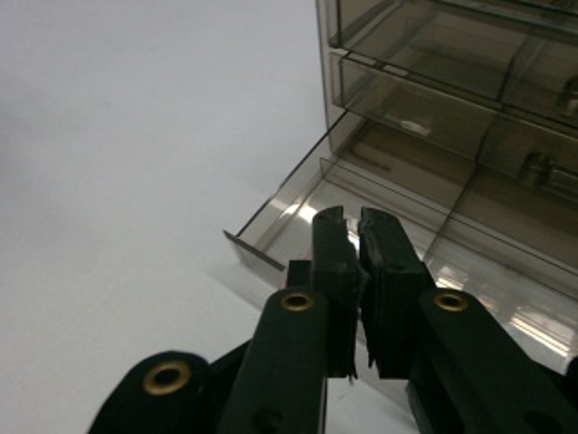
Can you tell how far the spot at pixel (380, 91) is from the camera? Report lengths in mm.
176
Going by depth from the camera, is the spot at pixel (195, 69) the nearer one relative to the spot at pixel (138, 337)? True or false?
False.
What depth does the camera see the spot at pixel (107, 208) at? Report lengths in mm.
235
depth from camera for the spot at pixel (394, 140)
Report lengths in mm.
233
